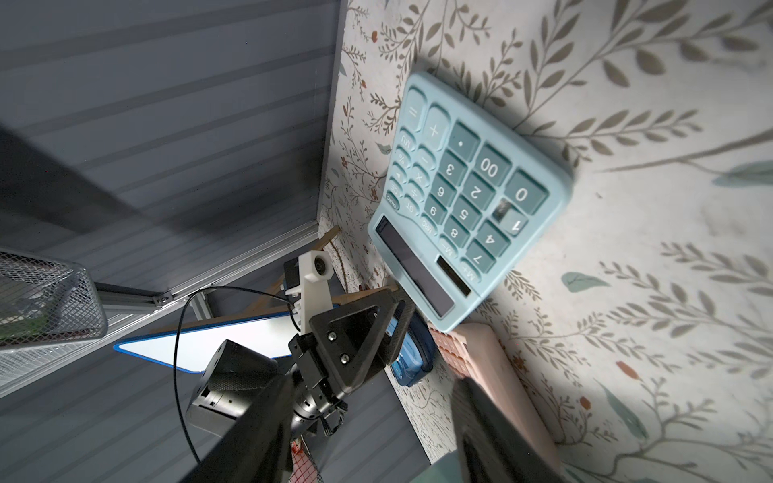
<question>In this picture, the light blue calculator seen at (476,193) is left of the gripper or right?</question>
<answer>Right.</answer>
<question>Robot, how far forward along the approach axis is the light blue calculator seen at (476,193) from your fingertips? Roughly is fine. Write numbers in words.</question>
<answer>Three inches.</answer>
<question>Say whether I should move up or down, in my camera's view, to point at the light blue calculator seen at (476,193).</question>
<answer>Up.</answer>
